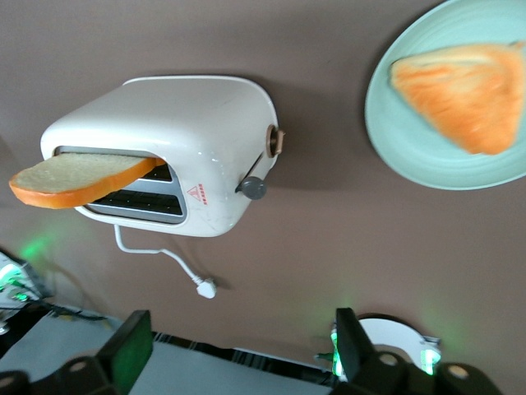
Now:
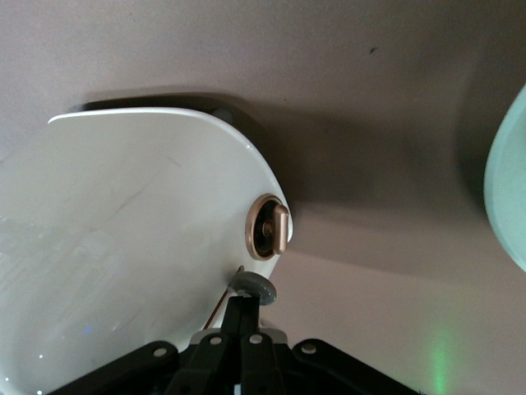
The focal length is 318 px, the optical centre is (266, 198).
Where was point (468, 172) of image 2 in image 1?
[361, 118]
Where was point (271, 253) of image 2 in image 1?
[274, 154]
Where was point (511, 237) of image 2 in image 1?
[377, 141]
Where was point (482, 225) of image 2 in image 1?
[367, 148]
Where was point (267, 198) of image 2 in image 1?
[273, 126]
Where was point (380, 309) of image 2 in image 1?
[315, 231]
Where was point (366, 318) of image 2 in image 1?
[305, 244]
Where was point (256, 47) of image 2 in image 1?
[279, 55]
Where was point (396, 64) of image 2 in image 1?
[336, 68]
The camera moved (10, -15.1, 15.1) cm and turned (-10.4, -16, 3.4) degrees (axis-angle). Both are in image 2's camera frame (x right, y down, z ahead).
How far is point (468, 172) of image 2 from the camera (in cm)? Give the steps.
Same point in image 1: (361, 118)
Lens distortion: small
Without the rotation = (361, 118) rotated by (10.4, 16, -3.4) degrees = (474, 26)
Shift in y = 26 - 172 = -146 px
Pixels from centre = 26 - 198 = -172 px
Depth = (focal length * move down - pixels from centre * move ahead) / shift = (318 * (-15.1) - (-172) * 15.1) / (-146) = (-4801.8 - (-2597.2)) / (-146) = -2204.6 / (-146) = 15.1 cm
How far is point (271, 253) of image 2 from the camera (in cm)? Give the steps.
Same point in image 1: (274, 154)
Lens distortion: small
Without the rotation = (274, 154) rotated by (10.4, 16, -3.4) degrees = (364, 86)
Shift in y = 86 - 253 = -167 px
Pixels from centre = 86 - 198 = -112 px
Depth = (focal length * move down - pixels from centre * move ahead) / shift = (318 * (-15.1) - (-112) * 15.1) / (-167) = (-4801.8 - (-1691.2)) / (-167) = -3110.6 / (-167) = 18.6 cm
